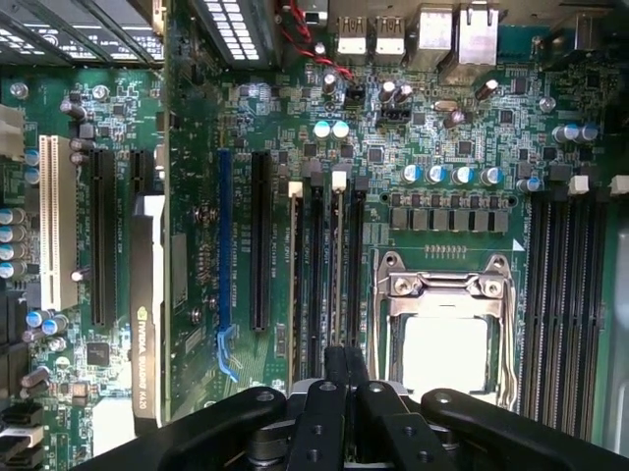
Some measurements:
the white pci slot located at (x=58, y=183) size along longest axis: 8.5 cm
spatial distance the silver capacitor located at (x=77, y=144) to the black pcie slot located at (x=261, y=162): 9.1 cm
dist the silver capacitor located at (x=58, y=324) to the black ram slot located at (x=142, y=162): 9.4 cm
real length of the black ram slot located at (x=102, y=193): 9.0 cm
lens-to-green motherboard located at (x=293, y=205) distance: 17.2 cm
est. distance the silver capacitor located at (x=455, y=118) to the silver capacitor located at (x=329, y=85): 6.3 cm
